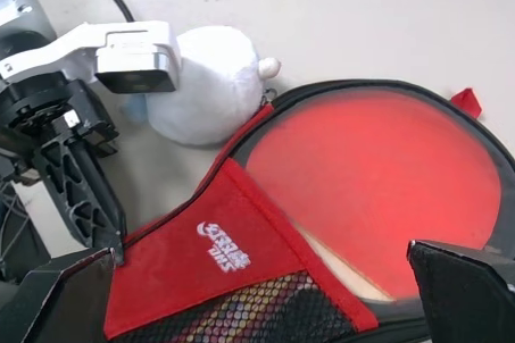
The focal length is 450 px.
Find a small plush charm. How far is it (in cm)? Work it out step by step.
Pixel: (223, 75)
Edges: (179, 142), (240, 32)
Apparent size = sqrt((240 - 179)^2 + (142 - 32)^2) = 126 px
Physical size: about 8.0 cm
Distance = focal length * physical size / apparent size = 450 * 8.0 / 126 = 28.6 cm
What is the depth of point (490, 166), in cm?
27.8
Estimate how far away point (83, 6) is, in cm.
38.2
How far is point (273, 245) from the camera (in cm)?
25.1
